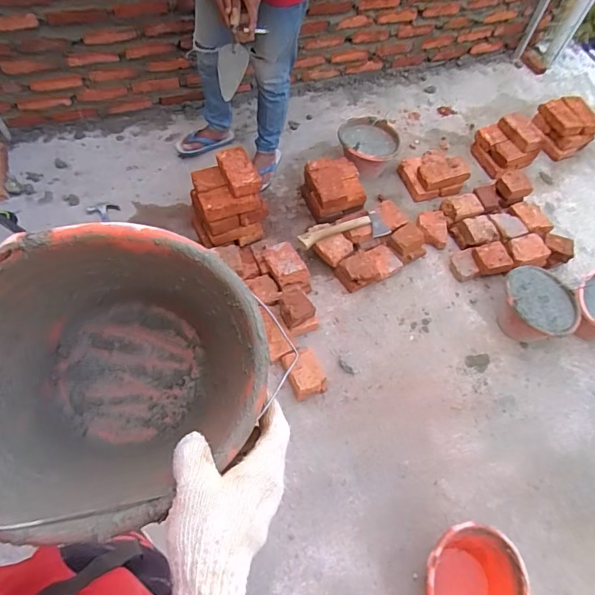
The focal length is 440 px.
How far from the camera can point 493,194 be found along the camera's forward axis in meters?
1.596

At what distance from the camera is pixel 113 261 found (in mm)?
391

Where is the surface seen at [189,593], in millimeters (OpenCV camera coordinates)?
(-69, 188, 285)

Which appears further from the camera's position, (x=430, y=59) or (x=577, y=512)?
(x=430, y=59)

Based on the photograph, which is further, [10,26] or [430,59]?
[430,59]

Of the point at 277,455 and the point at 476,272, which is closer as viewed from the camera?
the point at 277,455

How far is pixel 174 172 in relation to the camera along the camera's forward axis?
1.808 meters

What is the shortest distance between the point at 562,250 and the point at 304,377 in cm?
96.8

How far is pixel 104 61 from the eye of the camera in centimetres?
169.3

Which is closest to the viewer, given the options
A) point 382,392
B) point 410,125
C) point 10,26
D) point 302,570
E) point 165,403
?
point 165,403

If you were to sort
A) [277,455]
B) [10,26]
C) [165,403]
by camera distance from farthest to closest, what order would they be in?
[10,26], [165,403], [277,455]

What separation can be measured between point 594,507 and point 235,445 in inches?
50.29

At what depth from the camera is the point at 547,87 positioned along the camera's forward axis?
1.957 metres

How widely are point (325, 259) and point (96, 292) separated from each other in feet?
3.698

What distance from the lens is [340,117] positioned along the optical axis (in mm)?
1914

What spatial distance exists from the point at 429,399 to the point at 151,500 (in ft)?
3.760

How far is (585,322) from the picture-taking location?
1.278 meters

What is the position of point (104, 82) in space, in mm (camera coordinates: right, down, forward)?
(-765, -854, 1753)

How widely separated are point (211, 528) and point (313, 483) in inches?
39.91

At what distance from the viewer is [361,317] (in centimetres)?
147.5

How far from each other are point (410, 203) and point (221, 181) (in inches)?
28.45

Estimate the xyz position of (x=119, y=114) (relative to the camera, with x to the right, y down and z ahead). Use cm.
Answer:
(-75.5, -77.8, 187.4)

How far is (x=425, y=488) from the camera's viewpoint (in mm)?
1224
